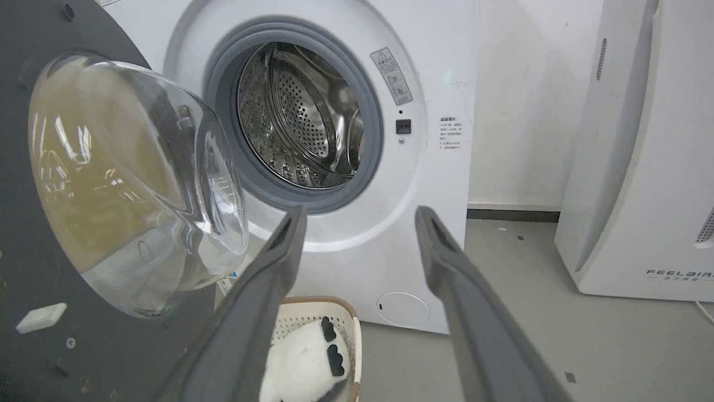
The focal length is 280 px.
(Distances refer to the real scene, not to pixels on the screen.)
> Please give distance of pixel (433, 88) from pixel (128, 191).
It comes to 36.0 centimeters.
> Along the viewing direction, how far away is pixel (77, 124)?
Looks like 21.6 centimeters.
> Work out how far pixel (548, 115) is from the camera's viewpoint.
It's 78.1 centimeters away.
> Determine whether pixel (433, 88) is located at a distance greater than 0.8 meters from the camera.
no
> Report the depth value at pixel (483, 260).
Somewhere near 82.0 centimeters.
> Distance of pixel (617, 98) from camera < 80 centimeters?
yes
